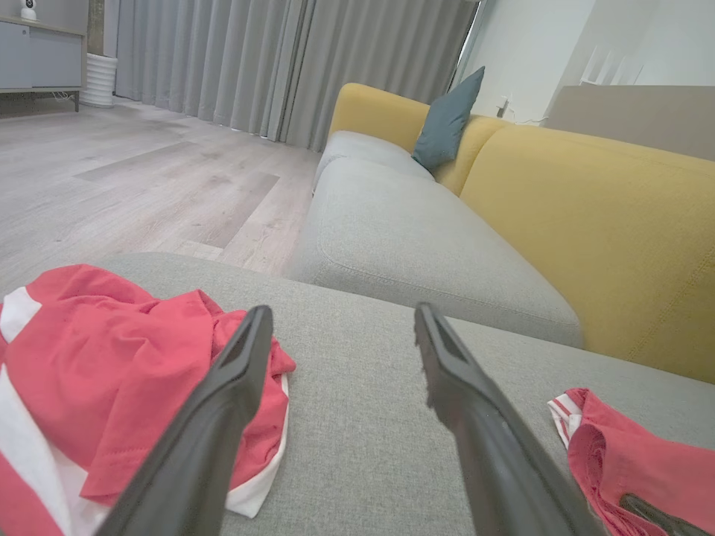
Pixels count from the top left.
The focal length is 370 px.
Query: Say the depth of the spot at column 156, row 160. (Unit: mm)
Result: Close to 1946 millimetres.
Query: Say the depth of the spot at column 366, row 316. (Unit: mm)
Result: Close to 419 millimetres.
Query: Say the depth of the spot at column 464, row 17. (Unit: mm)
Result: Close to 3273 millimetres.
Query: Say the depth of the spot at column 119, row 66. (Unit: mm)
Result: Close to 3236 millimetres.
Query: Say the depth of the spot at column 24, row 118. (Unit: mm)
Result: Close to 1929 millimetres.
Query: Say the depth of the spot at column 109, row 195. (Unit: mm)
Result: Close to 1376 millimetres.
